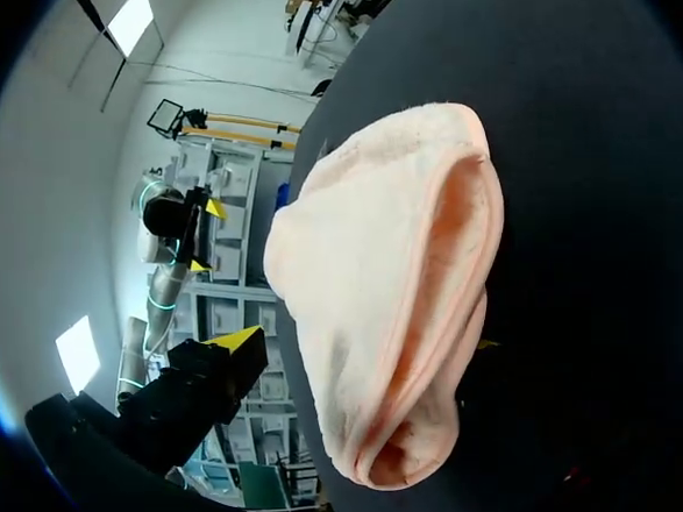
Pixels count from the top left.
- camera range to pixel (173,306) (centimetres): 59.7
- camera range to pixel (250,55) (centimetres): 178.4
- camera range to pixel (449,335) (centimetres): 7.1
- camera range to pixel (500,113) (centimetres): 7.6
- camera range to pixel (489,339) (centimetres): 8.3
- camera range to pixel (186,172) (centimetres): 164.4
